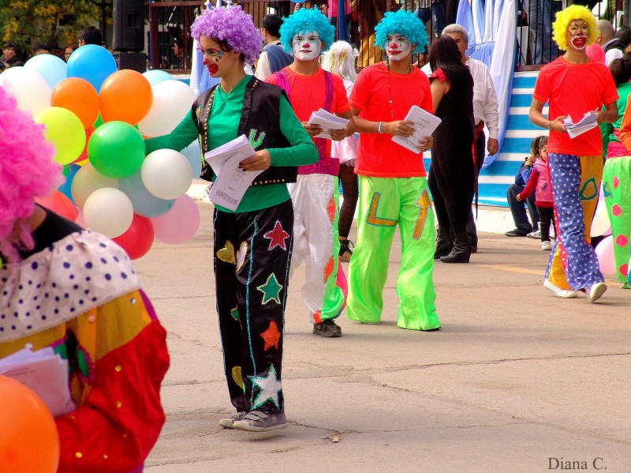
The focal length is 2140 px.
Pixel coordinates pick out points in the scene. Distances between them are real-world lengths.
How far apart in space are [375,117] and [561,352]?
7.97ft

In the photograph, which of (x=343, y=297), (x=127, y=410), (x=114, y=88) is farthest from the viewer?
(x=343, y=297)

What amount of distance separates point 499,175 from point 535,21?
2088 millimetres

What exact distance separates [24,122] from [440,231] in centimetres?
1735

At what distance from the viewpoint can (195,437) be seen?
9.16 meters

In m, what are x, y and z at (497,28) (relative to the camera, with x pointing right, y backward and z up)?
(2.33, -27.34, 2.66)

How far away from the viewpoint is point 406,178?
46.6 feet

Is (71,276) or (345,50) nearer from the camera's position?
(71,276)

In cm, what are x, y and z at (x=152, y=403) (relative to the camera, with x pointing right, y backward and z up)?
(-33, -429, -33)

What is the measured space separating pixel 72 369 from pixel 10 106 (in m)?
0.54

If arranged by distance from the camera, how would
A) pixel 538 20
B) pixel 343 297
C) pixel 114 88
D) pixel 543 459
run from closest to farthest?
pixel 543 459, pixel 114 88, pixel 343 297, pixel 538 20

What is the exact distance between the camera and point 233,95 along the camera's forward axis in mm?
9469

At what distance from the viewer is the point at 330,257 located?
13.6m

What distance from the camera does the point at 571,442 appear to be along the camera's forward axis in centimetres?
902

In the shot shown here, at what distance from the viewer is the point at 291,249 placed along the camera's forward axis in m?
9.54

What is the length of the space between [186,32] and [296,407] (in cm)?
2701

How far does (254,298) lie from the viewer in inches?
366

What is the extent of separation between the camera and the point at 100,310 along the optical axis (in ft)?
13.9

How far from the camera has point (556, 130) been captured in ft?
52.9

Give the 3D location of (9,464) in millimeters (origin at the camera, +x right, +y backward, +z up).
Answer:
(-528, -3686, -393)

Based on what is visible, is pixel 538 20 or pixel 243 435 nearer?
pixel 243 435

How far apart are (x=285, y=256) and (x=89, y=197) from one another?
1.12 metres

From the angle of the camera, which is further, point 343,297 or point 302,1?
point 302,1
